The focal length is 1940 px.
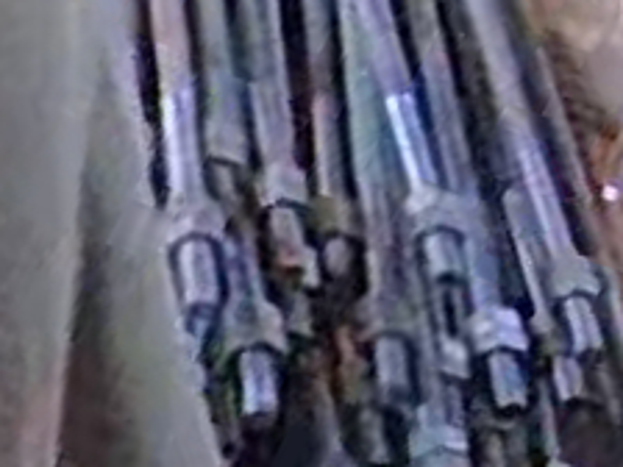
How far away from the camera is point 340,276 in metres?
0.678

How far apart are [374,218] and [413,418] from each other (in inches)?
3.31

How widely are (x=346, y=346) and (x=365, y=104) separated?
0.408 feet

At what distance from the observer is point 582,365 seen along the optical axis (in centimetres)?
69.4

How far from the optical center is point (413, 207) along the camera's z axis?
690 mm

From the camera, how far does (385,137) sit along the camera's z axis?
73.1cm

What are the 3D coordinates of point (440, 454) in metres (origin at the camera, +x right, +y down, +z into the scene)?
(0.042, 0.072, 0.633)

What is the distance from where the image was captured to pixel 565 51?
859 mm

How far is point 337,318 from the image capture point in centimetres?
67.0

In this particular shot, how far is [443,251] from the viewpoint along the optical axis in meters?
0.675

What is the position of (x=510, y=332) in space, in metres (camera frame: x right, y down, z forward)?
(0.071, 0.035, 0.689)

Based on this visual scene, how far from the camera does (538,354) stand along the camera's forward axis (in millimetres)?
693

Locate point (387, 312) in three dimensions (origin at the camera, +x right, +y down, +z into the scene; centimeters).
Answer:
(2.7, 2.7, 67.5)

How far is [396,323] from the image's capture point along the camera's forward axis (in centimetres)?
67.5
